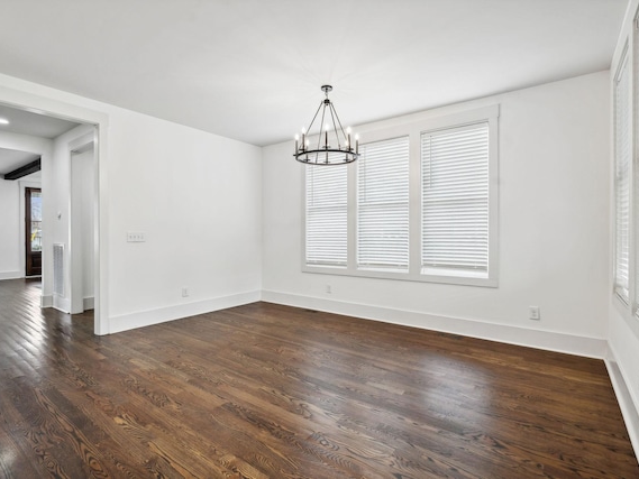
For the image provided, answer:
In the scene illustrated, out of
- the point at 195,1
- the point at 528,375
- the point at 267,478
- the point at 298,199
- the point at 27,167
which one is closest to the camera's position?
the point at 267,478

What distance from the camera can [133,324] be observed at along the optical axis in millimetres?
4250

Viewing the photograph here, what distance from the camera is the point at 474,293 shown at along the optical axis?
12.7ft

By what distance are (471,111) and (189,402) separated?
392 cm

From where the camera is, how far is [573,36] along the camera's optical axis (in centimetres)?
263

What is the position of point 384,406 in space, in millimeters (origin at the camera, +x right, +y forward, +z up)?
(437, 2321, -1122)

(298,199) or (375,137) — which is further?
(298,199)

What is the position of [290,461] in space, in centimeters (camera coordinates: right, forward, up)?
(-15, 175, -112)

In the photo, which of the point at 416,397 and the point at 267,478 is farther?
the point at 416,397

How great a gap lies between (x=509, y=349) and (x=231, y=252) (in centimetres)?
399

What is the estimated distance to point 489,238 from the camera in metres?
3.79

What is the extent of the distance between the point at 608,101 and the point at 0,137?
24.8ft

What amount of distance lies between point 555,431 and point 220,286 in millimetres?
4458

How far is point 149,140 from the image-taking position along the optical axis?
445cm

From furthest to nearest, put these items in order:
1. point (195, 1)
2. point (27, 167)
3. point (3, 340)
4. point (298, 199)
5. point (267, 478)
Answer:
point (27, 167) → point (298, 199) → point (3, 340) → point (195, 1) → point (267, 478)

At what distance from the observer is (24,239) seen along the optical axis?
30.3 feet

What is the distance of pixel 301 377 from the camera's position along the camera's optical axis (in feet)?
9.20

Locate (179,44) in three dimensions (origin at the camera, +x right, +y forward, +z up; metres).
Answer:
(-1.11, 2.74, 1.54)

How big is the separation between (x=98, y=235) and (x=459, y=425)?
4043mm

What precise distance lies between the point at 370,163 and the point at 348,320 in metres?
2.16

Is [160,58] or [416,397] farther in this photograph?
[160,58]

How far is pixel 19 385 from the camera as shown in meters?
2.65

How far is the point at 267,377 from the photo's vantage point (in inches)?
110
